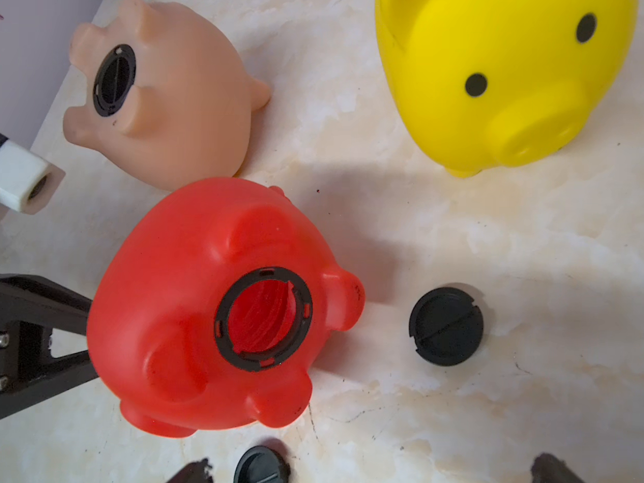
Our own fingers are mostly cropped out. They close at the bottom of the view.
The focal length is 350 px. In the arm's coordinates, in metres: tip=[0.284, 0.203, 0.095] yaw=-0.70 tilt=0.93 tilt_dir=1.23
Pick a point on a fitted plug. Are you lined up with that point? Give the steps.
Fitted plug: at (114, 79)
Spot straight below the gripper: (447, 460)
Offset right in the picture ≈ -0.173 m
Offset up in the picture ≈ 0.202 m
Picture right, in the arm's axes = (cos(yaw), sin(yaw)) = (cos(-0.70), sin(-0.70)) = (0.765, -0.644)
Picture up, in the arm's axes = (-sin(yaw), cos(yaw)) = (0.644, 0.765)
Move = offset right × picture right + offset up × picture up = -0.173 × (0.765, -0.644) + 0.202 × (0.644, 0.765) = (-0.002, 0.266) m
New position = tip + move = (0.284, 0.203) + (-0.002, 0.266) = (0.282, 0.469) m
Distance to move = √((-0.002)² + 0.266²) = 0.266 m
Lined up (within 0.02 m)? 0.266 ≥ 0.02, so no
